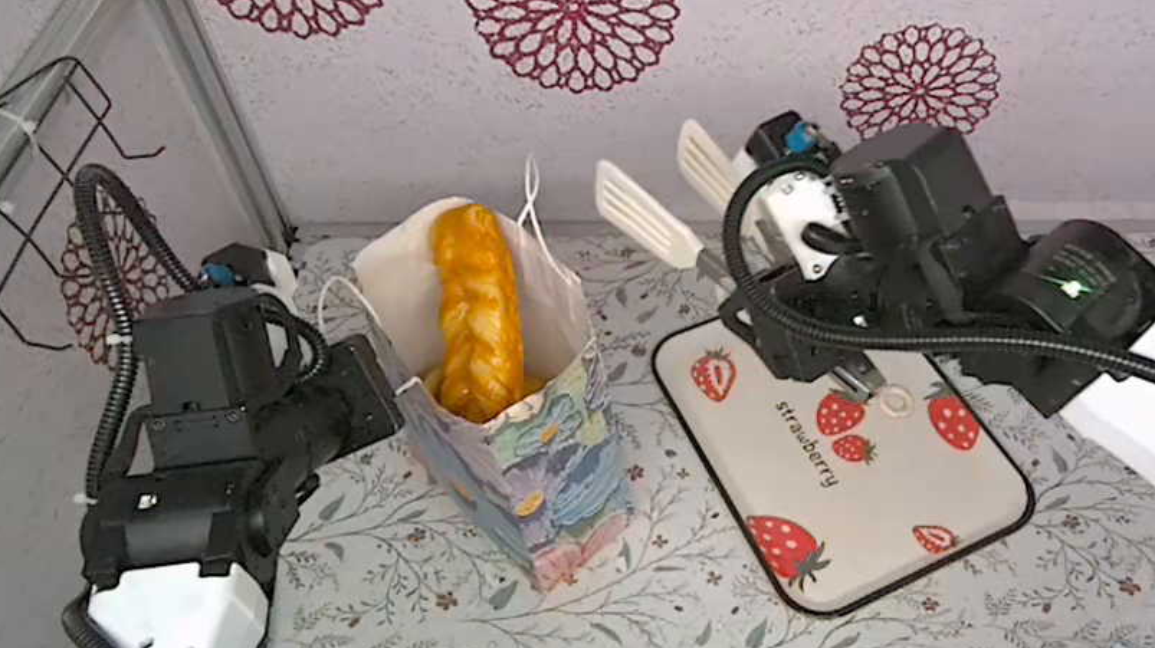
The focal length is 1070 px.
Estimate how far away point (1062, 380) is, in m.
0.489
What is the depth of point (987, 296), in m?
0.493
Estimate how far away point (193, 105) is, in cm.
110.3
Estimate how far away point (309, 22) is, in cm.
106.9
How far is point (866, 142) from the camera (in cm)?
54.6
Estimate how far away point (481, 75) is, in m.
1.124
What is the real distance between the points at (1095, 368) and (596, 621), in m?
0.601
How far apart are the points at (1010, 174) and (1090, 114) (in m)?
0.114
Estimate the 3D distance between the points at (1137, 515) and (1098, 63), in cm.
47.0
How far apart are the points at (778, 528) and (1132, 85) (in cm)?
61.1
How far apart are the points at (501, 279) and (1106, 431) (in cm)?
51.7
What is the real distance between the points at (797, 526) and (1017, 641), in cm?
21.7
